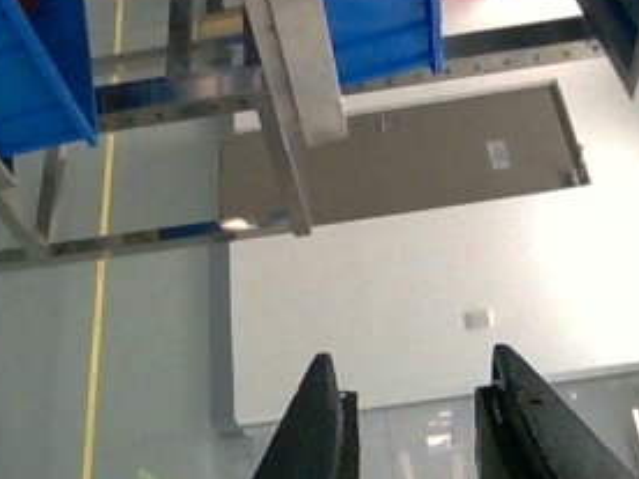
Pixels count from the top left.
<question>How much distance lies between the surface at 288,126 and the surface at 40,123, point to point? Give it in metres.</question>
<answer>I get 0.38 metres.</answer>
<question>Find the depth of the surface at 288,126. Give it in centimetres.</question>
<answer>That's 144 centimetres.</answer>
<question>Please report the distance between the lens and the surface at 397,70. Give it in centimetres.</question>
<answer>138 centimetres.</answer>
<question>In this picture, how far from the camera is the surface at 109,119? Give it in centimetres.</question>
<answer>Estimated at 156 centimetres.</answer>
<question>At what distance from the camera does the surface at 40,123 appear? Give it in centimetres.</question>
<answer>Looks like 141 centimetres.</answer>
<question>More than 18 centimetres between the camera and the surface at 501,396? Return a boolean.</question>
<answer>false</answer>
